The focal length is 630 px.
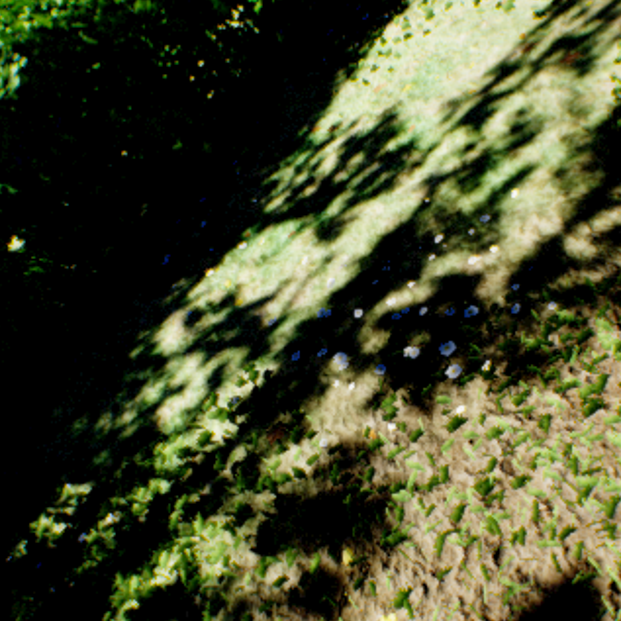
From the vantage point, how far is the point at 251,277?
5484mm

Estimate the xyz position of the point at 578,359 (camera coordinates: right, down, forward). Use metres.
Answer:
(1.38, 0.26, 3.07)

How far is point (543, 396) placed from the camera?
3047 millimetres

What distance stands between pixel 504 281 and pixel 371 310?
0.95 m

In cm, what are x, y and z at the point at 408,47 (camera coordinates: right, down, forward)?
(103, -260, 652)

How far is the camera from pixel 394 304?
416 cm

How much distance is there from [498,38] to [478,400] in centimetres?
375

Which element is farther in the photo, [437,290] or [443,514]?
[437,290]

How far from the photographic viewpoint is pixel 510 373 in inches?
128

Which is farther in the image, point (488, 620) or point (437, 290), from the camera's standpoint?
point (437, 290)

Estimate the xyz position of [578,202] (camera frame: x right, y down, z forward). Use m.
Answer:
(1.67, -0.65, 3.79)

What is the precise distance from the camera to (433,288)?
13.2 feet

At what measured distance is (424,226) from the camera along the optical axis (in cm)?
452

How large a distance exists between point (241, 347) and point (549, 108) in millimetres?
2876

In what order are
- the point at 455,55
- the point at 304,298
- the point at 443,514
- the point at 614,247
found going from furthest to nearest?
the point at 455,55 → the point at 304,298 → the point at 614,247 → the point at 443,514

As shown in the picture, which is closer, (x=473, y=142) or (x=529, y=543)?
(x=529, y=543)

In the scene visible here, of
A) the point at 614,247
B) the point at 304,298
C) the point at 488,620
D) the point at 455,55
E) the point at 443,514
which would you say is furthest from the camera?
the point at 455,55

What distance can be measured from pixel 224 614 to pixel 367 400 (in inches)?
56.6

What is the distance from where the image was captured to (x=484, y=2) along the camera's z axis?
6169mm

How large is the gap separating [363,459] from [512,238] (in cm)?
169

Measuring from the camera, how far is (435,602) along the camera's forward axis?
8.96 feet

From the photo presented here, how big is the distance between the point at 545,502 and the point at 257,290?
10.3ft

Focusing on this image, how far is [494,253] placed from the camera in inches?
154
